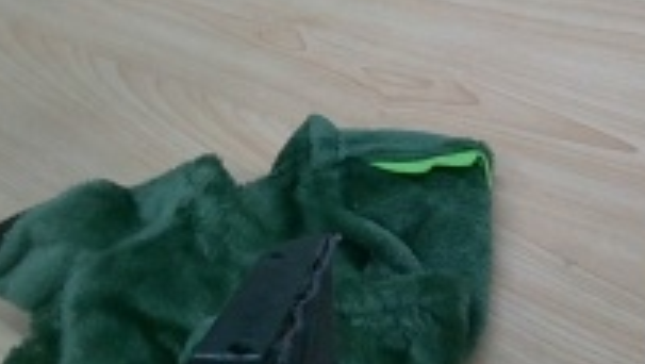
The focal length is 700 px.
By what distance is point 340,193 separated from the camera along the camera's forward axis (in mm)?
252

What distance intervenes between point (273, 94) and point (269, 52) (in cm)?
3.4

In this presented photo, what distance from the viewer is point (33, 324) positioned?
0.797ft

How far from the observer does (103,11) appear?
0.425m

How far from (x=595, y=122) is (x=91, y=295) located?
0.651 ft

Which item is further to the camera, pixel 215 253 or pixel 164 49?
pixel 164 49

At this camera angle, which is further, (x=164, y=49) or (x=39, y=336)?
(x=164, y=49)

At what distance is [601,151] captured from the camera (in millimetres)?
264

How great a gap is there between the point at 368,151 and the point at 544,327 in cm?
9.3

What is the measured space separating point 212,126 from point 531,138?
144mm

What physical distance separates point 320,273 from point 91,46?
1.111 feet

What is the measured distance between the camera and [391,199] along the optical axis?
24.3 cm

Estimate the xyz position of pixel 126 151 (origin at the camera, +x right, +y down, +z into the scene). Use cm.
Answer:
(-8.6, -1.3, 33.1)

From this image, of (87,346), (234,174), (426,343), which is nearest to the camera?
(426,343)

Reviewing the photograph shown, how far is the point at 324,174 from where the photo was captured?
0.259 metres

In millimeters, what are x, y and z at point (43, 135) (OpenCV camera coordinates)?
(-128, -20, 352)

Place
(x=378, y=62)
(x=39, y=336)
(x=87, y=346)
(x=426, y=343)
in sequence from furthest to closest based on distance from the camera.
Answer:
(x=378, y=62) > (x=39, y=336) > (x=87, y=346) > (x=426, y=343)

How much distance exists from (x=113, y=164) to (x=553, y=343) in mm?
208

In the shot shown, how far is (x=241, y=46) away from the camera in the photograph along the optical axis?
37.0cm

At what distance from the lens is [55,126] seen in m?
0.356

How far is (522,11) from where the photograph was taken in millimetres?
341

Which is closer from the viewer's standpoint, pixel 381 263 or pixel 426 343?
pixel 426 343

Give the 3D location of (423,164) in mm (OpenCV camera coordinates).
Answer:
(37, -6, 250)
